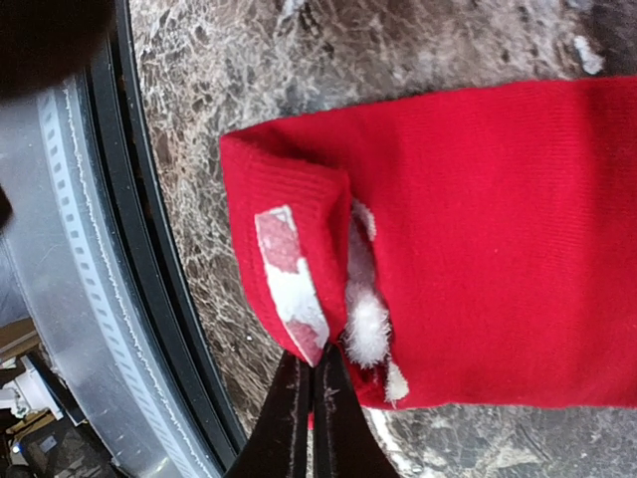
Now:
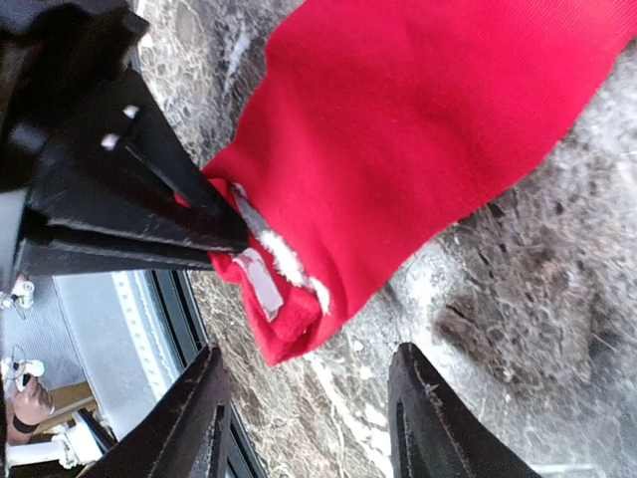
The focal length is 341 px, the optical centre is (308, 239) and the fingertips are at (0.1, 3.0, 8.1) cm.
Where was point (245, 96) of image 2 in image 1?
[326, 28]
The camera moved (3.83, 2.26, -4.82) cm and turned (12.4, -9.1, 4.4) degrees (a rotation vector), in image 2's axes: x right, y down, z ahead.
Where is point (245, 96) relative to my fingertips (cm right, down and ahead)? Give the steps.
Same point in image 1: (326, 28)
Lens distortion: significant, but it mostly cancels in the depth
Without the rotation = (326, 28) rotated by (-12.4, 9.1, -4.4) degrees = (364, 114)
Shift in x = 364 − 245 = 119 px
Pixels from centre = 364 − 308 = 56 px
Depth = (focal length × move right − pixels from centre × move ahead) ÷ shift = (341 × 3.83 − 56 × (-4.82)) ÷ 119 = (1306.03 − (-269.92)) ÷ 119 = 1575.95 ÷ 119 = 13.2 cm
Right of the camera ≈ -2.6 cm
Down from the camera ≈ -6.0 cm
From the fingertips = (right, down, depth) − fingertips = (-2.6, -6.0, 13.2) − (0.1, 3.0, 8.1) = (-2.7, -9.0, 5.1) cm
Between the fingers? no
